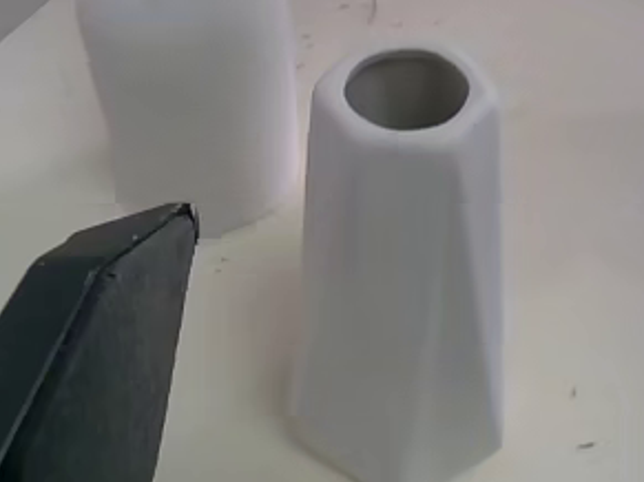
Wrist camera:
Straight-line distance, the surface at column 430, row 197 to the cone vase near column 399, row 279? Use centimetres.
2.6 centimetres
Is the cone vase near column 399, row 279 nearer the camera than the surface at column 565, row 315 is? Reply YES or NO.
YES
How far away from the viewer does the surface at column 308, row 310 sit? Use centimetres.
23.6 centimetres
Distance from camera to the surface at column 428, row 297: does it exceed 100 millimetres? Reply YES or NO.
YES
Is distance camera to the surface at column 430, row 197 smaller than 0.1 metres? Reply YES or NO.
NO
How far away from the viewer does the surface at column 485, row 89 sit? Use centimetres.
19.4 centimetres
